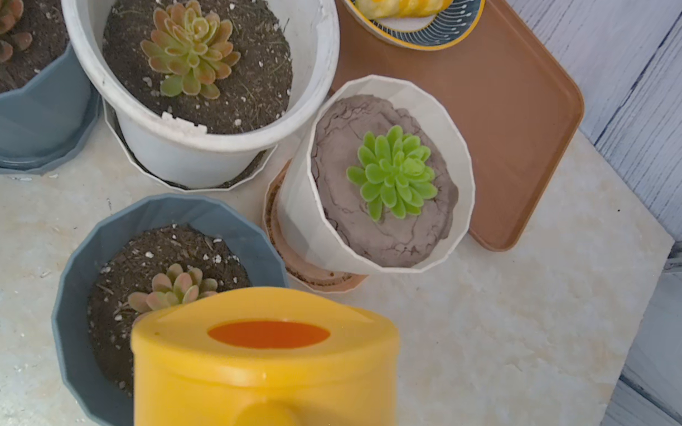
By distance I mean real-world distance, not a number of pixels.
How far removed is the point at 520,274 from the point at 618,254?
177 millimetres

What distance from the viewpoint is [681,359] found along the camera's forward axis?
574mm

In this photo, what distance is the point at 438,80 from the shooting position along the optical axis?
0.485 m

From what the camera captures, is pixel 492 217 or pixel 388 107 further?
pixel 492 217

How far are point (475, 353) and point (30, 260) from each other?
45.4 centimetres

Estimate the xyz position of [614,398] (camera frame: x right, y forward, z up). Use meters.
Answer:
(0.355, 0.564, -0.234)

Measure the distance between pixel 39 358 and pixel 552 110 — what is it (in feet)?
2.083

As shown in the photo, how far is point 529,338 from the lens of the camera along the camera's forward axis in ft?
1.591

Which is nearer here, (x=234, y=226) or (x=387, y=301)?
(x=234, y=226)

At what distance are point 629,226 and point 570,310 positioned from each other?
165 mm

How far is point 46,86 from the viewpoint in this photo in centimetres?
19.4

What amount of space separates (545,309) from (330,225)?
0.372 meters

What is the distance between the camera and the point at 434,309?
431 mm

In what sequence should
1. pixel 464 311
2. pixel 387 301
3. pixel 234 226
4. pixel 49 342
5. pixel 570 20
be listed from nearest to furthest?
pixel 234 226
pixel 49 342
pixel 387 301
pixel 464 311
pixel 570 20

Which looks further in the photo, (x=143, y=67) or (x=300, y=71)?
(x=300, y=71)

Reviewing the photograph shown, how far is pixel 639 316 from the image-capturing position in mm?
580

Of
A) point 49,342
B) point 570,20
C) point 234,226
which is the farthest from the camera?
point 570,20

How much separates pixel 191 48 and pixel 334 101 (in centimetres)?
10.4

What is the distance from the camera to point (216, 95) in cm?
25.3

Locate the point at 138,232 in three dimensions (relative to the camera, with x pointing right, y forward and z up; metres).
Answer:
(-0.134, 0.226, -0.012)

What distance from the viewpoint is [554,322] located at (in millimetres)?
508

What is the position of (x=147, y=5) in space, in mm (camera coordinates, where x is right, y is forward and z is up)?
(-133, 247, 132)

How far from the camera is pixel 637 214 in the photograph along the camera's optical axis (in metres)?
0.616
